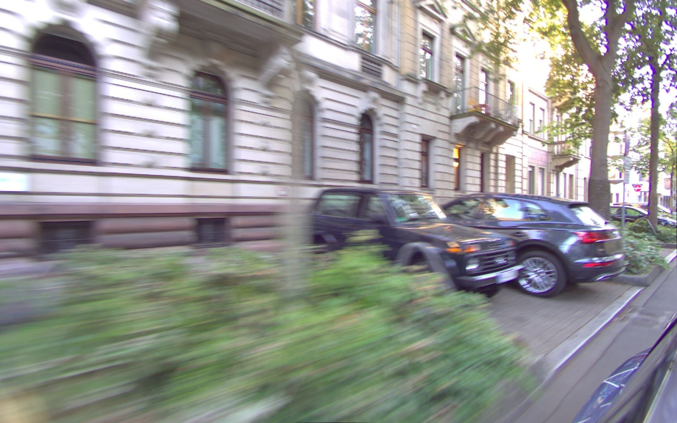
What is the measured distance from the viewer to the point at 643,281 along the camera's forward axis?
680 centimetres

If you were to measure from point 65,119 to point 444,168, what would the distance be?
38.4ft

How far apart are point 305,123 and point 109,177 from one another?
550cm

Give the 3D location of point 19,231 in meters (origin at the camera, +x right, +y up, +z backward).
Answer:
(-4.99, -0.37, -5.55)

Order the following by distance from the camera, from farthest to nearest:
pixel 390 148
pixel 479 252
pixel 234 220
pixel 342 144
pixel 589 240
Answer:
pixel 390 148 → pixel 342 144 → pixel 234 220 → pixel 589 240 → pixel 479 252

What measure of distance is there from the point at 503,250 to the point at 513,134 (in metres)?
13.4

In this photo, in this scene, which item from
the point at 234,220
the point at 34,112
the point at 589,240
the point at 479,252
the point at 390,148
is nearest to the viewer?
the point at 479,252

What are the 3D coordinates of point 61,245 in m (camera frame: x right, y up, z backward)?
(-4.78, -0.64, -6.14)

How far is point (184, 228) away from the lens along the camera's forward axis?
7.27 meters

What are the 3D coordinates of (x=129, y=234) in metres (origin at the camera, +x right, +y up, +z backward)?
(-3.83, -0.50, -6.58)

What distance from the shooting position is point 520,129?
59.4ft

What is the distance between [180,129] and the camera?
722 cm

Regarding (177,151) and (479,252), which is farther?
(177,151)

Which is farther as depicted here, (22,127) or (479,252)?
(22,127)

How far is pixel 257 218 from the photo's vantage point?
836 cm

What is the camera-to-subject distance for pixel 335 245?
19.1 feet

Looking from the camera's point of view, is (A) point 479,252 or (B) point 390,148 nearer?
(A) point 479,252

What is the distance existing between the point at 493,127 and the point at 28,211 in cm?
1515

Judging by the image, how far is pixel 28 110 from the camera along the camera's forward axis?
593 cm

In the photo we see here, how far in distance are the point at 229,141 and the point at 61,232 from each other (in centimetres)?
368

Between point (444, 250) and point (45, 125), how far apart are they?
7056 mm

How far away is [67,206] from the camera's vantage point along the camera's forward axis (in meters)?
5.99

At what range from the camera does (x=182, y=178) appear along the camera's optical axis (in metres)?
7.27
